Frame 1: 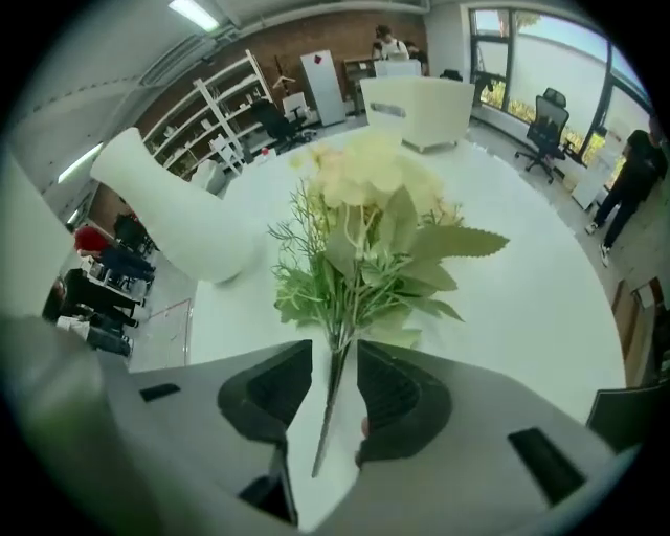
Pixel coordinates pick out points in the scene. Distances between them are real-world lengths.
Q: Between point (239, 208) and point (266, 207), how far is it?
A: About 0.076m.
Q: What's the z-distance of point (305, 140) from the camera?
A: That's 2.287m.
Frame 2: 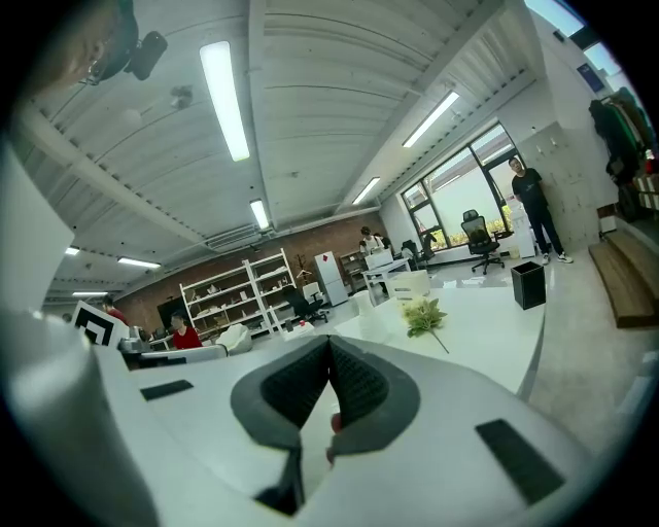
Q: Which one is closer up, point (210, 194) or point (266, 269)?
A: Point (210, 194) is the nearer one.
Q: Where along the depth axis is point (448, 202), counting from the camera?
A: Looks like 3.230m.
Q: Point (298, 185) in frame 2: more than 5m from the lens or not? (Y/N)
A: N
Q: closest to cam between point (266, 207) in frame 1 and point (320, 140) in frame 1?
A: Point (266, 207) in frame 1, it seems.
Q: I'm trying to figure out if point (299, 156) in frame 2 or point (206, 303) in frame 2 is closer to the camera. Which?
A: The nearer one is point (299, 156) in frame 2.
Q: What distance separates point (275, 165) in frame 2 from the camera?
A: Close to 2.094m.
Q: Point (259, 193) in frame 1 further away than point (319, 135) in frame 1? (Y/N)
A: N
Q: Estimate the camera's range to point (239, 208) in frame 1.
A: 0.299m or so.
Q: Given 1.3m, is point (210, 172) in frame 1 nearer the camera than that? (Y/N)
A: N
